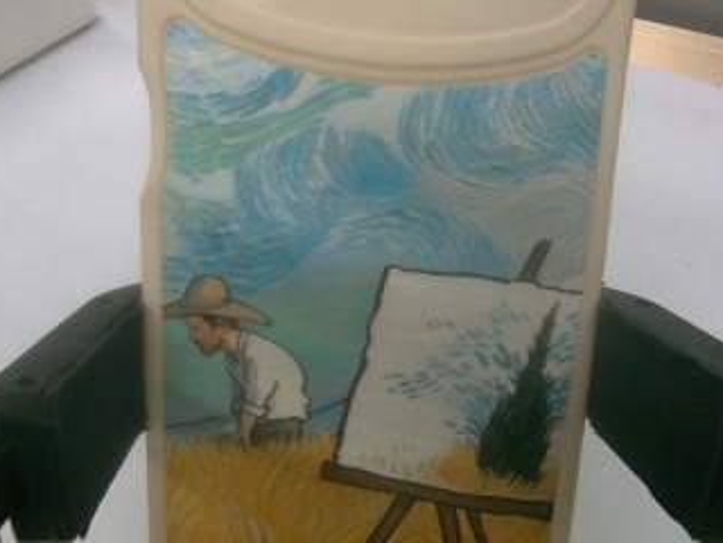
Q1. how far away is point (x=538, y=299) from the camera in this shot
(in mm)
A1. about 73 mm

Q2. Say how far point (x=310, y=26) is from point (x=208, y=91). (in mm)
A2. about 17 mm

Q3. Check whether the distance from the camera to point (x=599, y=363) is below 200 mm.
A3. yes

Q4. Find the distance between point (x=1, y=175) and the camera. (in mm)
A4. about 235 mm

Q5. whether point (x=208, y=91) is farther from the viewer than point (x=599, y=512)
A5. no

